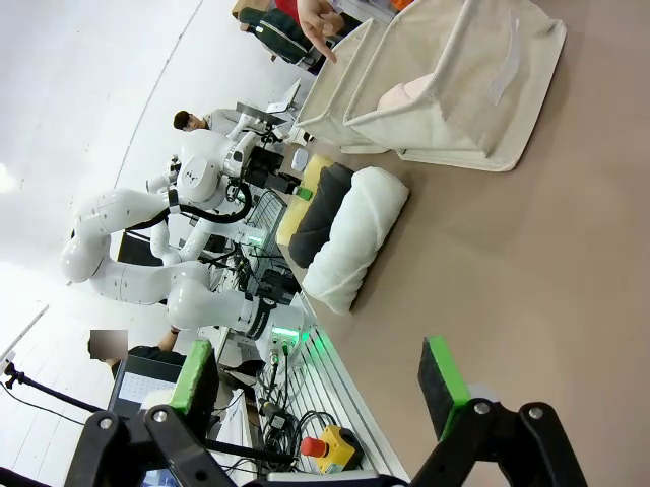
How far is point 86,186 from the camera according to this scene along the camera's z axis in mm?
4037

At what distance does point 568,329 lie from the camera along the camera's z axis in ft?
0.771

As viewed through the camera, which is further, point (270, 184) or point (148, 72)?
point (148, 72)

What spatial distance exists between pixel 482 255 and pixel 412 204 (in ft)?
0.583

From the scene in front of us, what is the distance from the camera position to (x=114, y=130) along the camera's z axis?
392.0 cm

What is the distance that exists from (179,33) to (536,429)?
491.6 cm

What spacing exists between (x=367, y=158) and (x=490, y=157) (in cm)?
39.7

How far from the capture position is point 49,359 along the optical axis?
3.295m

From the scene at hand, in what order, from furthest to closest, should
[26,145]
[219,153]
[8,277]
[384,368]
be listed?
[8,277] > [26,145] > [219,153] > [384,368]

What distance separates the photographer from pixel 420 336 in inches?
15.47

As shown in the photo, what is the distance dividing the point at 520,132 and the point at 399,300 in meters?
0.248

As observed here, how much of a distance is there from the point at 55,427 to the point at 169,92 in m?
3.999

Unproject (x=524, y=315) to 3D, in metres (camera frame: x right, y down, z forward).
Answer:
(0.169, 0.055, 0.279)

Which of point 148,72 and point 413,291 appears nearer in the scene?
point 413,291

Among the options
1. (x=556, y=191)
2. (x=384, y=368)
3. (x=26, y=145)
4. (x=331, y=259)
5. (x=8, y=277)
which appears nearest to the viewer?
(x=556, y=191)

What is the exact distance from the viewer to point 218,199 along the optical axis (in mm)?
819

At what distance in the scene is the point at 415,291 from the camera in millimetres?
434

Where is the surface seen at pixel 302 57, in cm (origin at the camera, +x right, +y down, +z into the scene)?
(-22.8, -186.4, 320.0)

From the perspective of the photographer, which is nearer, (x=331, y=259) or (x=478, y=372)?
(x=478, y=372)

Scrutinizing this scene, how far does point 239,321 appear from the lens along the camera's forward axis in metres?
1.019

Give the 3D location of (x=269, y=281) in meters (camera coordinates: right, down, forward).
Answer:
(-0.330, 0.179, 2.141)

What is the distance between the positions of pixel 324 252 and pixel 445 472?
1.531 feet

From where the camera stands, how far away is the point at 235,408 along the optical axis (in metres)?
1.294
